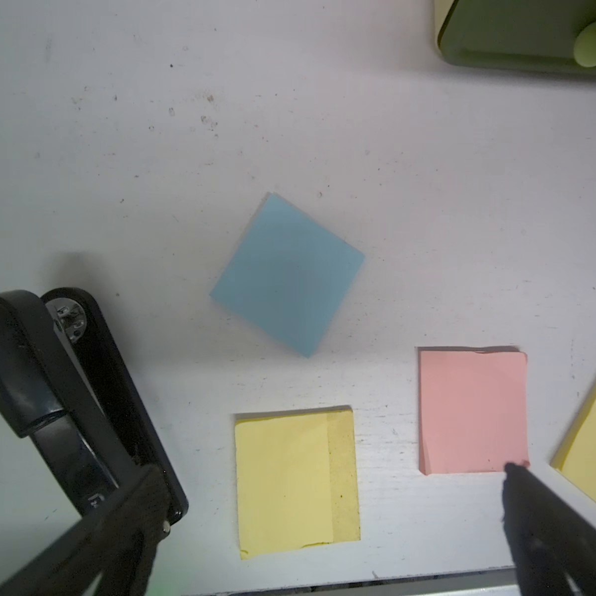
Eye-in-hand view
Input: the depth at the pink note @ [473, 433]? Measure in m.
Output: I'd say 0.228 meters.
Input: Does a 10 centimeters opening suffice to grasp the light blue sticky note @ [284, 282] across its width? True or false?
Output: True.
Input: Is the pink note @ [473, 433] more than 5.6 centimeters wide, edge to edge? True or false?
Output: True.
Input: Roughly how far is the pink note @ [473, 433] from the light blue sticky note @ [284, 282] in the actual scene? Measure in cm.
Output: About 16.1 centimeters, straight-line.
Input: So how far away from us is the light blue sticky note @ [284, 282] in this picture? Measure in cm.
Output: Maybe 22.8 centimeters.
